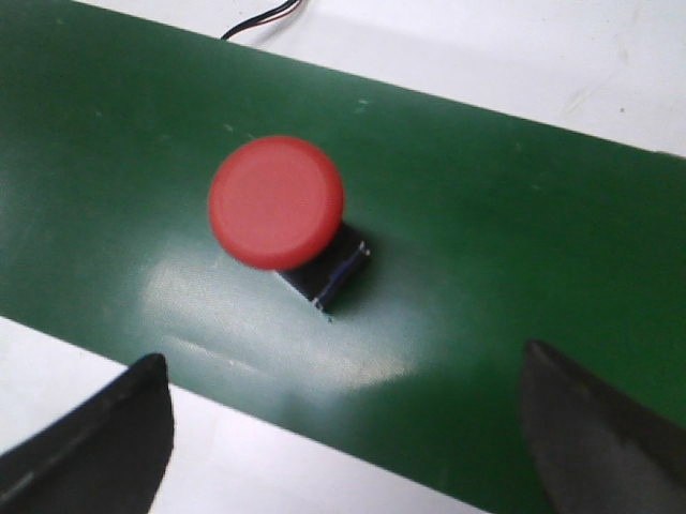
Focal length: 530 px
(1) Judging from the image, how far is the surface at 66,492 from the surface at 505,425?
Solution: In the real scene, the surface at 66,492 and the surface at 505,425 are separated by 0.156 m, point to point.
(2) Judging from the image, how far is the surface at 274,206 from the surface at 42,136?
Solution: In the real scene, the surface at 274,206 and the surface at 42,136 are separated by 0.161 m, point to point.
(3) Judging from the image, how far is the surface at 448,397 from the surface at 276,373?
Solution: In the real scene, the surface at 448,397 and the surface at 276,373 are separated by 0.066 m, point to point.
(4) Report the depth value at the surface at 505,425.
Solution: From the viewpoint of this photo, the surface at 505,425 is 0.192 m away.
(5) What is the distance between the camera and the surface at 473,492?
Solution: Measured from the camera, the surface at 473,492 is 0.188 m away.
(6) the depth at the surface at 274,206?
Solution: The z-distance from the camera to the surface at 274,206 is 0.140 m.
